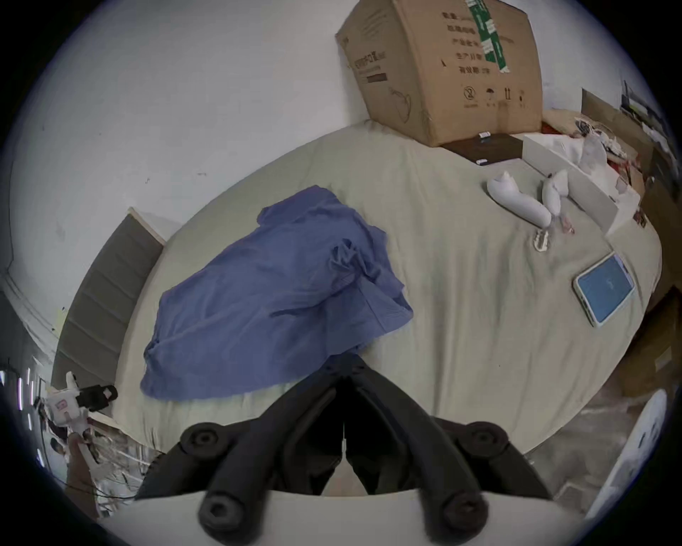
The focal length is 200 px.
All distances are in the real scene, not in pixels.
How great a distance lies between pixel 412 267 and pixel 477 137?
51.0 cm

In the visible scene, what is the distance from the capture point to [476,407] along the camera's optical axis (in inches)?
5.27

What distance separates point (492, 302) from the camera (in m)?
0.184

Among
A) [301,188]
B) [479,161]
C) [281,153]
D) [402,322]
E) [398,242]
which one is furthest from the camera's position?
[281,153]

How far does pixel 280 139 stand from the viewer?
83.5 cm

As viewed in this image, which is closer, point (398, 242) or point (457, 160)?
point (398, 242)

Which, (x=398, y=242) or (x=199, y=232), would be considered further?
(x=199, y=232)

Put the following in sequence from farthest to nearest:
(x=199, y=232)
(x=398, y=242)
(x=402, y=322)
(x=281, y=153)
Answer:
(x=281, y=153) → (x=199, y=232) → (x=398, y=242) → (x=402, y=322)

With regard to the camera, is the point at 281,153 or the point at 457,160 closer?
the point at 457,160

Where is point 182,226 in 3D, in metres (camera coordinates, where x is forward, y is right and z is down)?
(1.013, -1.014, -0.302)

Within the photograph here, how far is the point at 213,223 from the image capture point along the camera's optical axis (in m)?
0.675

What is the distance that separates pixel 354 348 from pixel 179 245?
98.8 centimetres

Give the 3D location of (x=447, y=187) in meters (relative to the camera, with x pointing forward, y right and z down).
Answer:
(0.318, 0.196, -0.159)

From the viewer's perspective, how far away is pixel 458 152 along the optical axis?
0.382 m

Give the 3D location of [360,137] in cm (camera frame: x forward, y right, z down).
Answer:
(64.2, 7.3, -50.8)

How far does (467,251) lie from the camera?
232 mm

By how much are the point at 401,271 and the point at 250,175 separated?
99.8cm

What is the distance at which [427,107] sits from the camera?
0.359 meters

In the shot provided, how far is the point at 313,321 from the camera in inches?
9.69

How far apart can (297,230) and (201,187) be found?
3.240 feet

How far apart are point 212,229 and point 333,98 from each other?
0.813m

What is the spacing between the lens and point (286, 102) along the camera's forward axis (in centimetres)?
70.6
